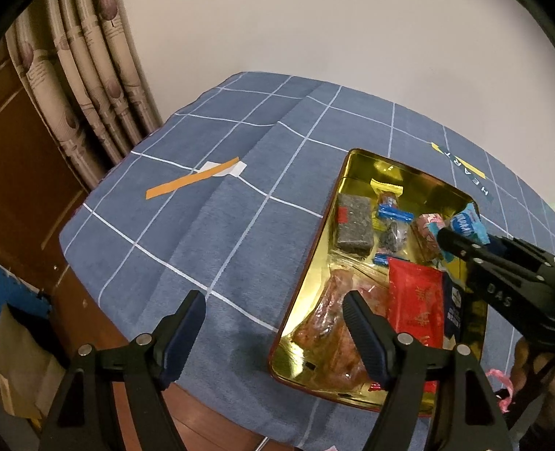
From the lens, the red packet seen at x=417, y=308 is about 14 cm away.
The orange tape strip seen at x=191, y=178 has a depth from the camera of 28 cm.
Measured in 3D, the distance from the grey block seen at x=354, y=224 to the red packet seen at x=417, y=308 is 10 cm.
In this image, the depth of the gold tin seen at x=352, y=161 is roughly 24 cm.
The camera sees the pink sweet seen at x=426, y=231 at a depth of 20 cm.
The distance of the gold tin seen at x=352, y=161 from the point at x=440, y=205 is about 13 cm.
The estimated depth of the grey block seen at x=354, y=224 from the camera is 20 cm.
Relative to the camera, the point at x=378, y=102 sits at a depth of 40 cm.
